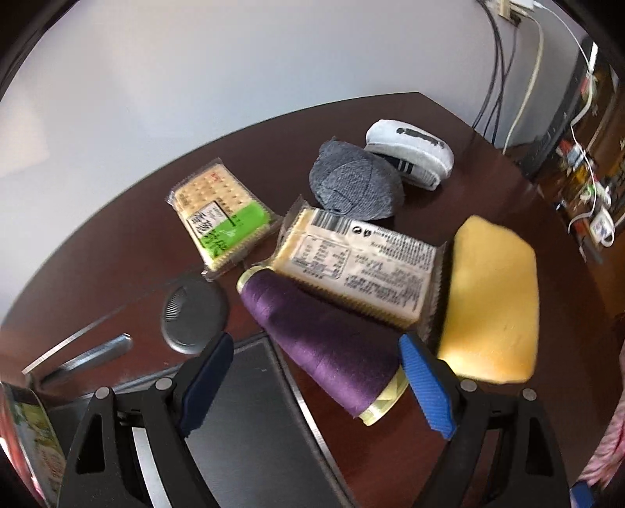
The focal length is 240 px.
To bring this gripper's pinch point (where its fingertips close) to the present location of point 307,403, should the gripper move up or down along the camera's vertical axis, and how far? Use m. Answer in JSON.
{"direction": "down", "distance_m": 0.048}

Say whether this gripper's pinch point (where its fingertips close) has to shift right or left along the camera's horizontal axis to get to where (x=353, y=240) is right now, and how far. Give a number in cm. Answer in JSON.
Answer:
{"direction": "right", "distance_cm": 2.8}

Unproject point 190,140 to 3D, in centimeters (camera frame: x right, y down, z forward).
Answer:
(-15.6, -16.2, 24.8)

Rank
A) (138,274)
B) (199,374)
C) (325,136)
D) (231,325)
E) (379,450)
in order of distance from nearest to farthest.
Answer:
(199,374) < (379,450) < (231,325) < (138,274) < (325,136)

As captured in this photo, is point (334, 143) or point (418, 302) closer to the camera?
point (418, 302)

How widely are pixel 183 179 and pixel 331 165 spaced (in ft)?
0.611

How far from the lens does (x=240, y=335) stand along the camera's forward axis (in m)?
0.154

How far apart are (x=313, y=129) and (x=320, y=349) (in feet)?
0.816

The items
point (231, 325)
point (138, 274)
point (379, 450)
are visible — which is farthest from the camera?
point (138, 274)

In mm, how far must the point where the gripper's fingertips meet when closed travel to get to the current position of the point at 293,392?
44

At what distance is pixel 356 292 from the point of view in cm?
14.2

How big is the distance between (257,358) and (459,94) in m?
0.561

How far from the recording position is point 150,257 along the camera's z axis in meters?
0.191

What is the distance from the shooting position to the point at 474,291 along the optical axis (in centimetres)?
12.3

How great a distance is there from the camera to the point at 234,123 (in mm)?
258

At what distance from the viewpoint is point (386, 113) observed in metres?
0.266

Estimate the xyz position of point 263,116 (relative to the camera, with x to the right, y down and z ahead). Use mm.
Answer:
(-64, -199, 267)

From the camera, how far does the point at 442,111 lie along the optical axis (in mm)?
274

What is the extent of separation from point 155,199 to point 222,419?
0.780 feet

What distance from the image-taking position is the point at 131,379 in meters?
0.141

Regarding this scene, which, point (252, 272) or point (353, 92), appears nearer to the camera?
point (252, 272)

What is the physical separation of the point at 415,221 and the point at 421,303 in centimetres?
8.0

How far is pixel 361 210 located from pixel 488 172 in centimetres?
19.4

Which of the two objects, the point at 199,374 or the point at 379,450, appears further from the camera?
the point at 379,450

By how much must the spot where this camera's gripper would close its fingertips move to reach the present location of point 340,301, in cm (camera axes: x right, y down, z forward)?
(1.7, -1.5, 1.2)

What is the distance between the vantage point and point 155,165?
24.8 centimetres

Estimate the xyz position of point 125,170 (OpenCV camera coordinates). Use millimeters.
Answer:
(-244, -128, 228)
